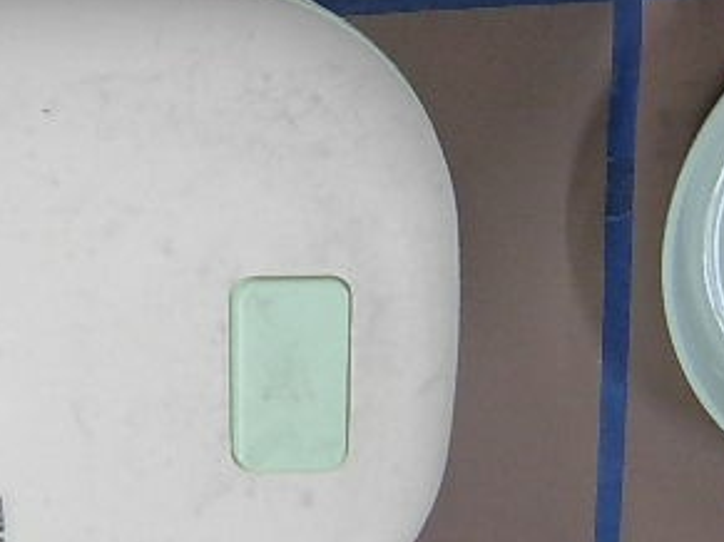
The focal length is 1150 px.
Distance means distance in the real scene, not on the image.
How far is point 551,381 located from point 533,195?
0.247 ft

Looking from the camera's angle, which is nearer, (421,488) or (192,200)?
(192,200)

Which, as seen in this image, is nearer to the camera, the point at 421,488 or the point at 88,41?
the point at 88,41

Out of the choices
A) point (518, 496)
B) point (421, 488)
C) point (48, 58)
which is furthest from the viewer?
point (518, 496)

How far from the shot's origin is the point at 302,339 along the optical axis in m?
0.248

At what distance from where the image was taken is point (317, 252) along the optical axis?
0.799ft

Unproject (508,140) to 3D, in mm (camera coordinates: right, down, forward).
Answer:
(53, -48, 430)

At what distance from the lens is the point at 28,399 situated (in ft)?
0.804

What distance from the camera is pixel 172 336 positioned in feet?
0.802

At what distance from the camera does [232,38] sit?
23.4 cm

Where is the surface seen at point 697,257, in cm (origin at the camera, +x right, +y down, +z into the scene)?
(11.9, -0.5, 43.2)

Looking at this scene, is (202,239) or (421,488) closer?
(202,239)

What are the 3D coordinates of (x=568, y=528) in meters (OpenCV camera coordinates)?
(0.081, 0.103, 0.480)

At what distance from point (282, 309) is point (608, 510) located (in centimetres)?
27.4

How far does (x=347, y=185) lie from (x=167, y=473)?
0.076m

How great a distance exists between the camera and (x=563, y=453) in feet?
1.541

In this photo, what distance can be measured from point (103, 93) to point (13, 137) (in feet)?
0.069

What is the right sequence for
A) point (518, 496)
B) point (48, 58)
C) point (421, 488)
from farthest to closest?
1. point (518, 496)
2. point (421, 488)
3. point (48, 58)

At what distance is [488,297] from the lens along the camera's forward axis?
0.448m

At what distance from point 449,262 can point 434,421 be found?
0.037 m

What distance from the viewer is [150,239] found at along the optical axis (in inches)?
9.37

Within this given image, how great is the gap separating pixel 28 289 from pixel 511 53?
9.27 inches

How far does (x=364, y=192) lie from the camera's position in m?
0.243
